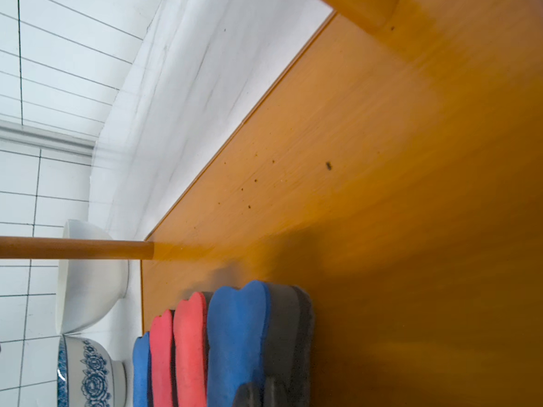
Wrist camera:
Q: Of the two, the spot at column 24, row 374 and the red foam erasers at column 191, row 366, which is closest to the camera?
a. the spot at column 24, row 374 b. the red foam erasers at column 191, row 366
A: b. the red foam erasers at column 191, row 366
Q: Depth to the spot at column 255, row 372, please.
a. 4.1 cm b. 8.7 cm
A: b. 8.7 cm
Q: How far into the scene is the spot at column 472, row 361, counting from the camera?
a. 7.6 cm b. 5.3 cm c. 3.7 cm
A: a. 7.6 cm
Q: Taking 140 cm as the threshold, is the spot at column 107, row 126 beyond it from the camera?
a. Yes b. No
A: b. No
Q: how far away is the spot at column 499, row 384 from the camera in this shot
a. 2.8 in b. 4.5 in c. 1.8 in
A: a. 2.8 in
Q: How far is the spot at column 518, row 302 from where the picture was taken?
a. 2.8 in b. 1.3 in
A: a. 2.8 in
